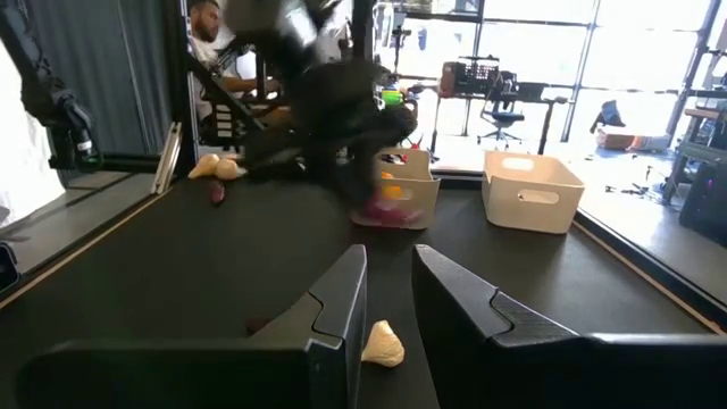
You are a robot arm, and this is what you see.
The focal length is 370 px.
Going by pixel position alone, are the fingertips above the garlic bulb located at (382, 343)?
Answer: Yes.
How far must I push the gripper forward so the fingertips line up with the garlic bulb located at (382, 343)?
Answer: 147 millimeters.
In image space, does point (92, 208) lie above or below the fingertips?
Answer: Above.
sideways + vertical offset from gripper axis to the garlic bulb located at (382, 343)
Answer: Right 6 millimeters, then down 156 millimeters.
